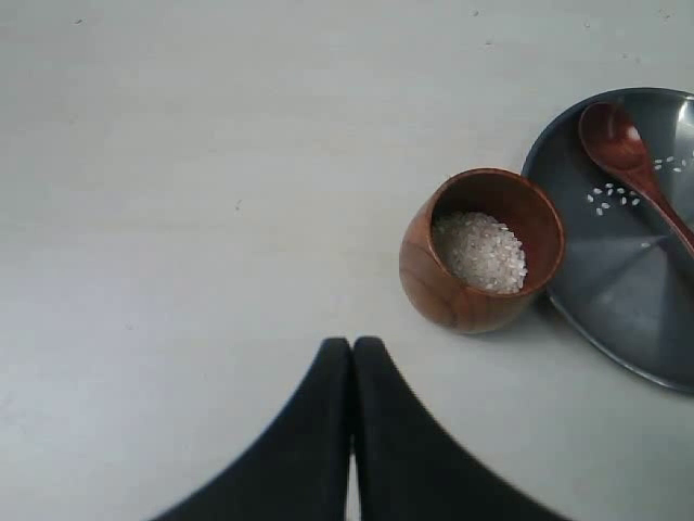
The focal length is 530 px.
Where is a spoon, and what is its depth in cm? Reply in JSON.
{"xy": [608, 135], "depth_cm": 35.9}
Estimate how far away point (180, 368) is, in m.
0.29
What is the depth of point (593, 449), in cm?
29.0
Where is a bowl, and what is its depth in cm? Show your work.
Pixel: (495, 192)
Edge pixels: (419, 311), (540, 190)
Apparent span = √((540 - 419)² + (311 - 190)²) = 171 px
Physical span ≈ 8.7 cm
Distance = focal length × physical span / apparent span = 530 × 8.7 / 171 = 27.0 cm
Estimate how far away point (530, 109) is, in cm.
37.6
